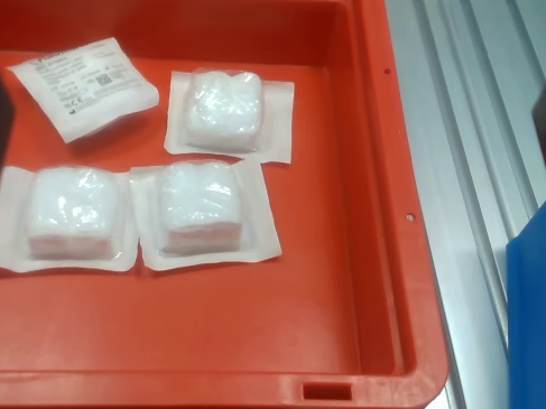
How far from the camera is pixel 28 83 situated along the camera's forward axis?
1.429 ft

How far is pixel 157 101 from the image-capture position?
1.469 ft

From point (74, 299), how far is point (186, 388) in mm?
123

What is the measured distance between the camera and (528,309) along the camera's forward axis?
1.294ft

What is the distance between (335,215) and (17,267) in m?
0.196

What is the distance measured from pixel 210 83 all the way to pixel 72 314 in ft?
0.568

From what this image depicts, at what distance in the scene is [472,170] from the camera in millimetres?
475

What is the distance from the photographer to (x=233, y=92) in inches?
17.71

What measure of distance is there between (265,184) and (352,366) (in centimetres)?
13.1

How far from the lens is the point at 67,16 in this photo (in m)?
0.462

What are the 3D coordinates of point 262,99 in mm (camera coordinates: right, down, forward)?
(-7, -70, 456)

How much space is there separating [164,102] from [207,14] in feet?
0.219

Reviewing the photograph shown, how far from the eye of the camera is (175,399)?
0.291 meters

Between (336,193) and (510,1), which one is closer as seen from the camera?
(336,193)

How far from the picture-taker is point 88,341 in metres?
0.376

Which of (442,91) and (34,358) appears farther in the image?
(442,91)

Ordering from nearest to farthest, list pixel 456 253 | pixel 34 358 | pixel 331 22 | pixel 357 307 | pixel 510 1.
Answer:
pixel 34 358
pixel 357 307
pixel 456 253
pixel 331 22
pixel 510 1

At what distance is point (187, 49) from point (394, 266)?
0.237 m

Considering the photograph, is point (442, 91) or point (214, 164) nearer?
point (214, 164)

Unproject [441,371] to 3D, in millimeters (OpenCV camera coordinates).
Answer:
(75, 75, 308)

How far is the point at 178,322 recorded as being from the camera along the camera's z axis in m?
0.388

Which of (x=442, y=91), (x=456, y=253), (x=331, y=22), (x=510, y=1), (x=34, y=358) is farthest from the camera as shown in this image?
(x=510, y=1)

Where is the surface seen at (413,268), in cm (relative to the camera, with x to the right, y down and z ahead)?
(6.8, 3.1, 33.6)
